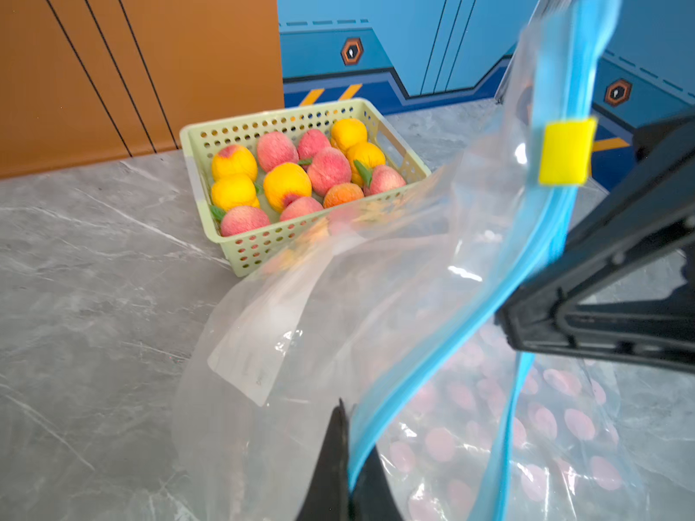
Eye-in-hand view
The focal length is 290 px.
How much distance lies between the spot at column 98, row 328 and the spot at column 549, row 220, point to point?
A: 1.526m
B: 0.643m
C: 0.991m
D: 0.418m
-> D: 0.418m
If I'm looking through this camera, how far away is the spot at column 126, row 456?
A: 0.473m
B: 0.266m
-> B: 0.266m
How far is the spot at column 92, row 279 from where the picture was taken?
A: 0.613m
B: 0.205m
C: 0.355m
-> C: 0.355m
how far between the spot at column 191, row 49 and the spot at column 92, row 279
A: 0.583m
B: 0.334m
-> B: 0.334m
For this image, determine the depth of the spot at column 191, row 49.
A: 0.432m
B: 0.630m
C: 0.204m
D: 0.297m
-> A: 0.432m
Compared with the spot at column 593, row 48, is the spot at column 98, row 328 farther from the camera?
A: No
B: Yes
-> B: Yes
